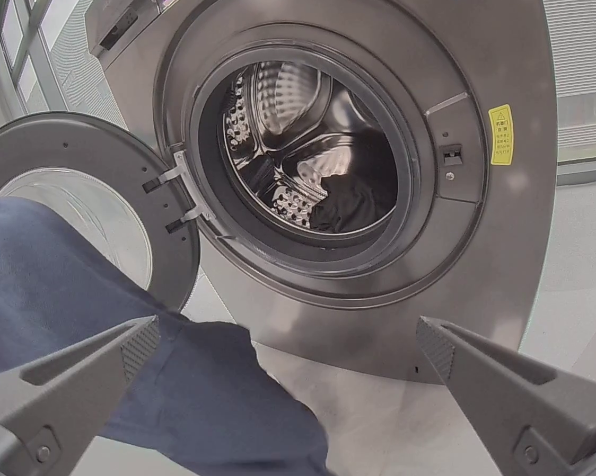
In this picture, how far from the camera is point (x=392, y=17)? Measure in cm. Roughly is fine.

18 cm

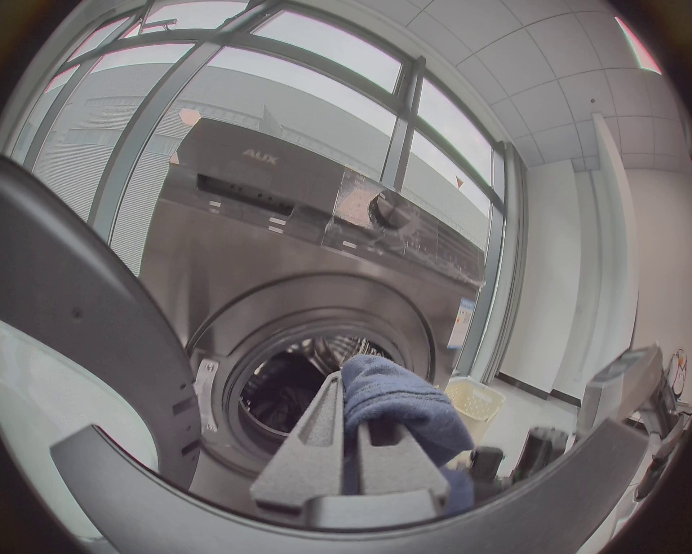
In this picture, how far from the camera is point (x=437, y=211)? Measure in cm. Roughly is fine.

134 cm

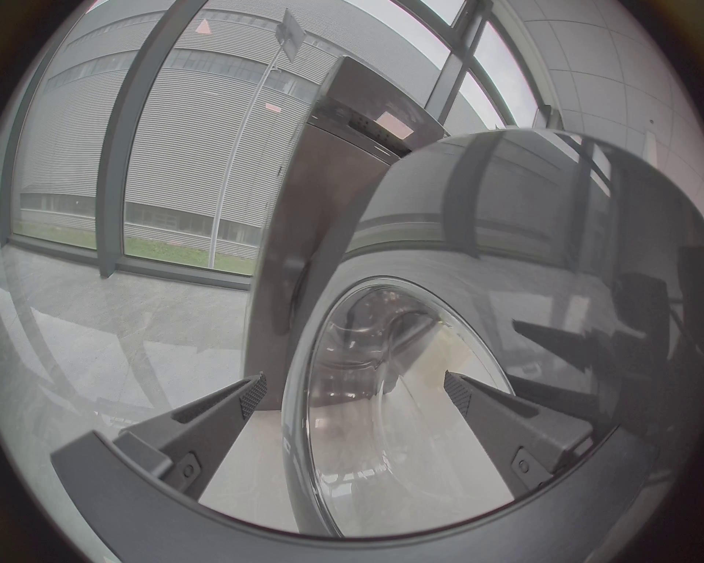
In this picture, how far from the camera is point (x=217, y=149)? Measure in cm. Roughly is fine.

64 cm

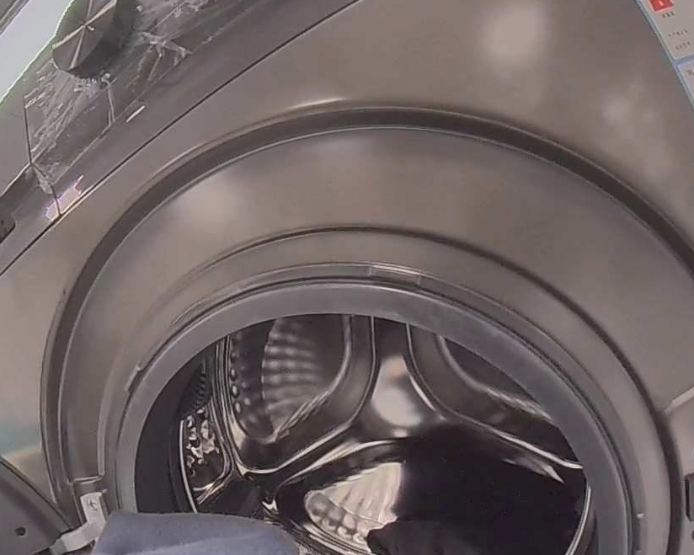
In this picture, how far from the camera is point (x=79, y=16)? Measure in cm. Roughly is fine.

21 cm

